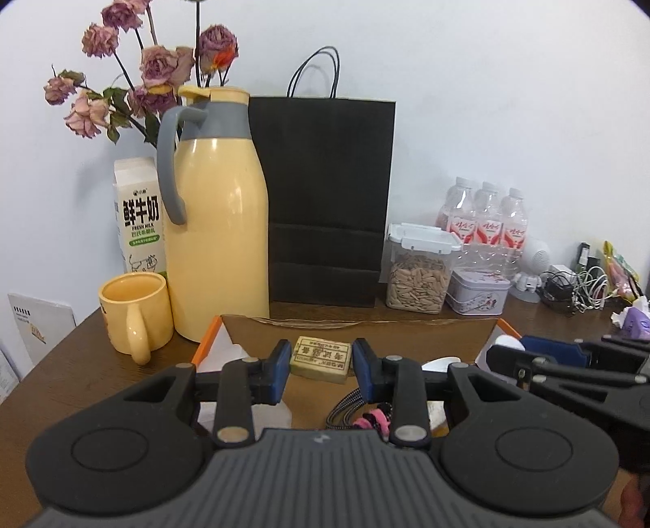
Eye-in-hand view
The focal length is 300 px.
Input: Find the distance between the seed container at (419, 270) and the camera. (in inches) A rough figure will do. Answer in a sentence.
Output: In camera coordinates, the seed container at (419, 270) has a depth of 18 inches.
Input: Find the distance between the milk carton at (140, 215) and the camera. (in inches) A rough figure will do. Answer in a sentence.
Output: In camera coordinates, the milk carton at (140, 215) has a depth of 16 inches.
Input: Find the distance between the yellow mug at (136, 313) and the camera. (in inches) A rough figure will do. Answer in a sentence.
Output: In camera coordinates, the yellow mug at (136, 313) has a depth of 11 inches.
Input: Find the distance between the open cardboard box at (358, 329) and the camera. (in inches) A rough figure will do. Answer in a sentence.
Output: In camera coordinates, the open cardboard box at (358, 329) has a depth of 12 inches.
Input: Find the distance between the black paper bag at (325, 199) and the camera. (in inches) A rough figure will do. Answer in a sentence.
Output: In camera coordinates, the black paper bag at (325, 199) has a depth of 18 inches.
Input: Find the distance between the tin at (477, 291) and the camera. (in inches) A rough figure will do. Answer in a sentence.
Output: In camera coordinates, the tin at (477, 291) has a depth of 18 inches.
